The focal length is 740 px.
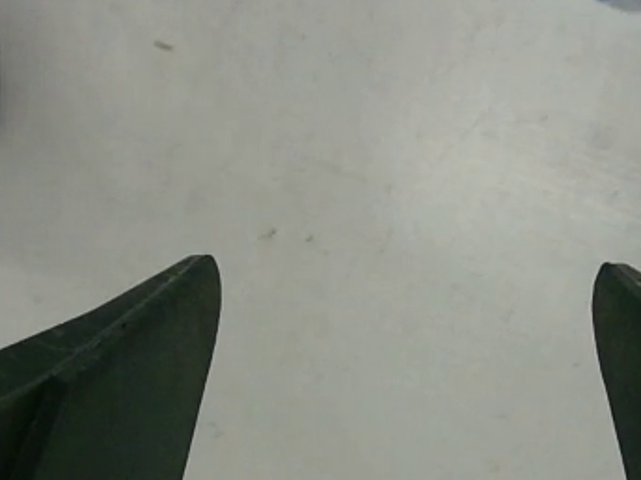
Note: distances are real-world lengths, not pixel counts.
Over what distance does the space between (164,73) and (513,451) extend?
262 millimetres

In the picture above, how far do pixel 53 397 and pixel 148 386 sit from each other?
0.096ft

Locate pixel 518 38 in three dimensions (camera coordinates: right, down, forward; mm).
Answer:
(79, -81, 281)

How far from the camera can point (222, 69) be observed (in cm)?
37.3

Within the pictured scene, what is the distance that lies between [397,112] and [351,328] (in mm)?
120

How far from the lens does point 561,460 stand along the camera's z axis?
0.337 meters

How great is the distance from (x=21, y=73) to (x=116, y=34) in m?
0.092

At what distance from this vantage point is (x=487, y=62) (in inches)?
11.47

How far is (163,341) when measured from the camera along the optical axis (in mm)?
123

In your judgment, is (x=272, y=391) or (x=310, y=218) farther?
(x=272, y=391)

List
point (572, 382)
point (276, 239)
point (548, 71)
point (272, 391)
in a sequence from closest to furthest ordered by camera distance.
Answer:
point (548, 71), point (572, 382), point (276, 239), point (272, 391)

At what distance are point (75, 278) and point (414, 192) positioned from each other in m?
0.268

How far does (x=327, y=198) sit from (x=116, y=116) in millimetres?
145

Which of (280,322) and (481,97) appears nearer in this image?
(481,97)

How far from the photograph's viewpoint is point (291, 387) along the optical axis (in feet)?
1.390

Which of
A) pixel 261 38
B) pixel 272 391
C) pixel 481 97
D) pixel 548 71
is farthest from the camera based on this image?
pixel 272 391

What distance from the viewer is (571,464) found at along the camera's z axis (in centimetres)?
33.4

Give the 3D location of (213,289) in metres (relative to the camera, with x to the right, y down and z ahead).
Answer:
(-0.021, 0.010, 0.151)

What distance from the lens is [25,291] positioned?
0.544 metres

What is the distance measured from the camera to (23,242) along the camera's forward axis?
0.525 meters

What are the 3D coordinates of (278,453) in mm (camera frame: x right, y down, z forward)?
(-23, 125, 449)

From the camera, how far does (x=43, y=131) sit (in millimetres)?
472

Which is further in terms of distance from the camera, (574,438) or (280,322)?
(280,322)
